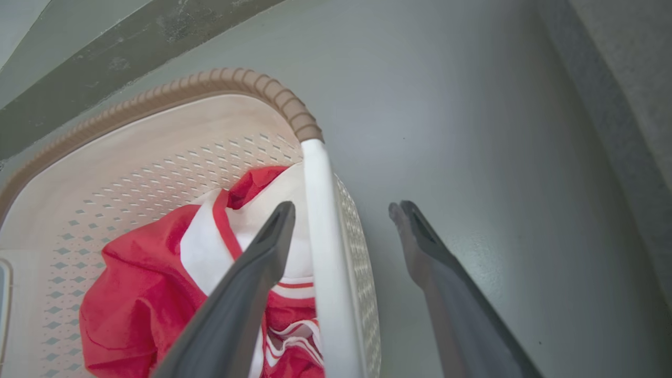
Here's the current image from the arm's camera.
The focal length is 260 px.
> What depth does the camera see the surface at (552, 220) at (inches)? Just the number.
7.9
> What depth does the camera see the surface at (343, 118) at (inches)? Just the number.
11.0
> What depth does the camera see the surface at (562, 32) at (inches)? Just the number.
5.7
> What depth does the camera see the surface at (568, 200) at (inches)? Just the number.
7.9
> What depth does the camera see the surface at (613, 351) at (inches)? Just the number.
6.6
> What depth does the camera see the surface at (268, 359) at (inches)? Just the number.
7.2
